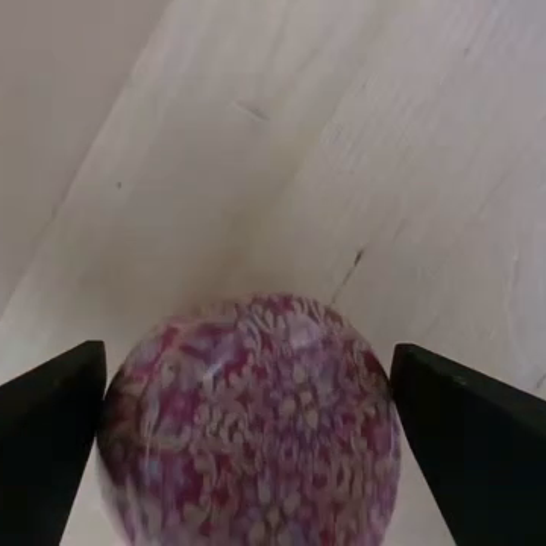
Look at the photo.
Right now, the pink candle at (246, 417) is 16 mm from the gripper tips.
